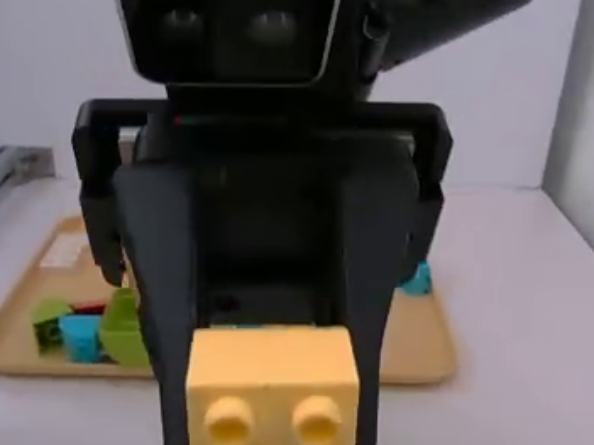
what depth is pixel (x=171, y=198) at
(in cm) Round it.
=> Looks like 16 centimetres.
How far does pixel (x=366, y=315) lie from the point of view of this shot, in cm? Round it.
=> 15 centimetres or so.
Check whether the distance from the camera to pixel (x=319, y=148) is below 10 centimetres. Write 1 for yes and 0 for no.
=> 0
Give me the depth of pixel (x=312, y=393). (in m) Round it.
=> Roughly 0.12 metres from the viewpoint.
